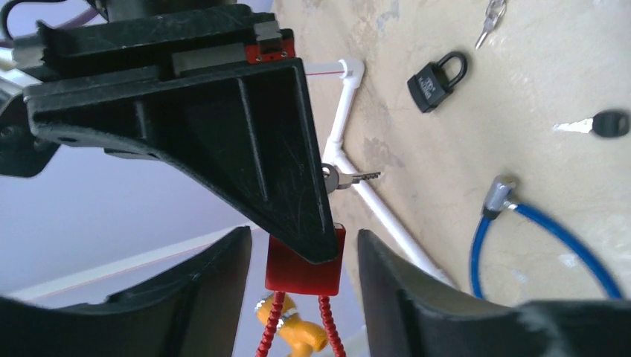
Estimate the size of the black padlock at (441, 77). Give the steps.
Physical span ≈ 8.5 cm
Endpoints: (414, 100), (466, 58)
Apparent span = √((466 − 414)² + (100 − 58)²) = 67 px
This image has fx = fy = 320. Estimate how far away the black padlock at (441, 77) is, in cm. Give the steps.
Depth = focal length × physical span / apparent span = 320 × 8.5 / 67 = 40.6 cm
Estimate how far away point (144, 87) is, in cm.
11.6
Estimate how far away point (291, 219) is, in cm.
13.6
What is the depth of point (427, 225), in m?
0.535
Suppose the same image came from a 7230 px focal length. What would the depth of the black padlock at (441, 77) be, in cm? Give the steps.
Depth = focal length × physical span / apparent span = 7230 × 8.5 / 67 = 917.2 cm
